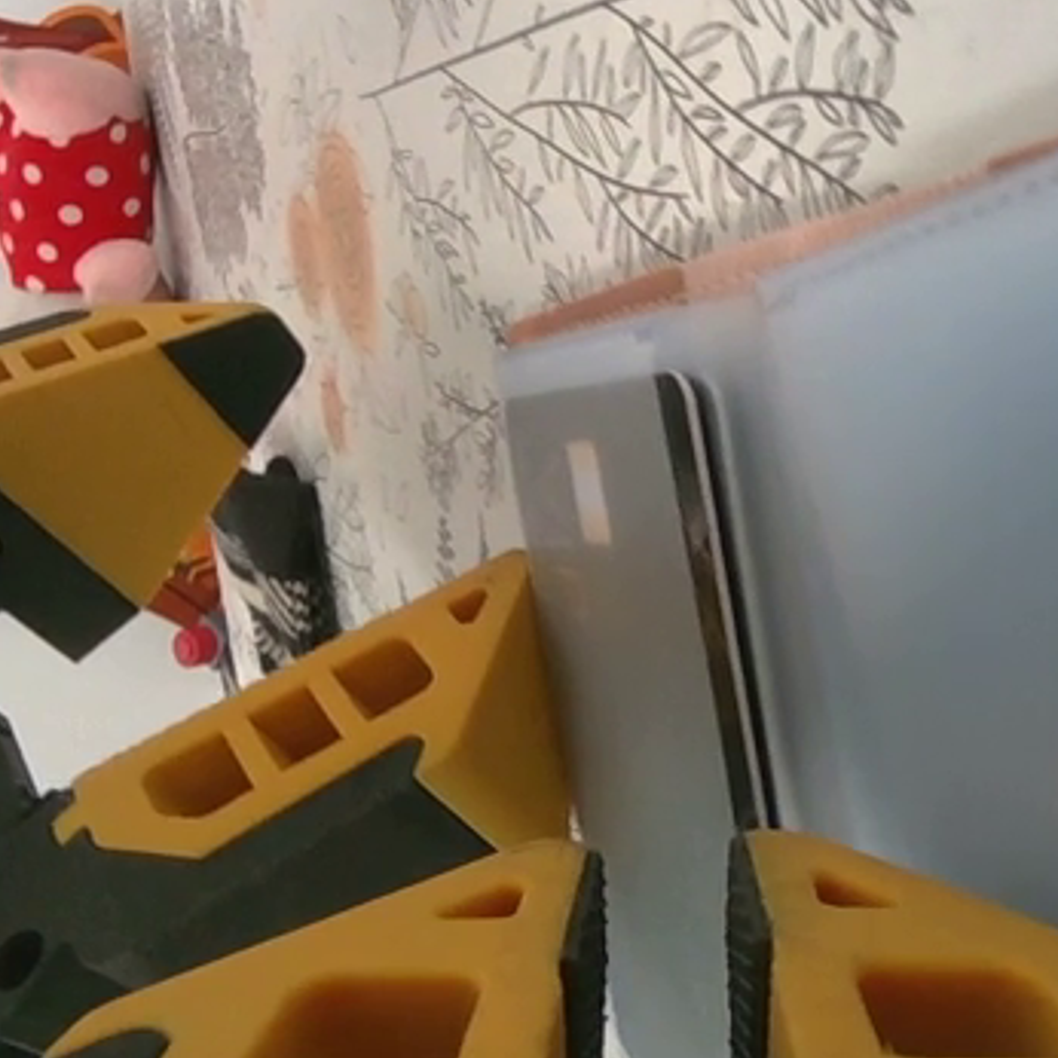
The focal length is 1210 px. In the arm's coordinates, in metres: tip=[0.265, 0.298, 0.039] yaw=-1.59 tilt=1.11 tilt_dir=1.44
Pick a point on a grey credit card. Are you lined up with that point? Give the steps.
Grey credit card: pixel (622, 613)
Where the gripper would land if it went straight down: (849, 832)
Offset right in the picture ≈ -0.035 m
Offset up in the picture ≈ 0.004 m
Picture right, in the arm's axes = (cos(yaw), sin(yaw)) = (cos(-1.59), sin(-1.59)) = (-0.019, -1.000)
Picture up, in the arm's axes = (-sin(yaw), cos(yaw)) = (1.000, -0.019)
Move = offset right * picture right + offset up * picture up = -0.035 * (-0.019, -1.000) + 0.004 * (1.000, -0.019) = (0.005, 0.035) m
Goal = tip + move = (0.265, 0.298) + (0.005, 0.035) = (0.270, 0.333) m
Length of the move = sqrt(0.005^2 + 0.035^2) = 0.035 m
Lined up (within 0.02 m)? 0.035 >= 0.02, so no
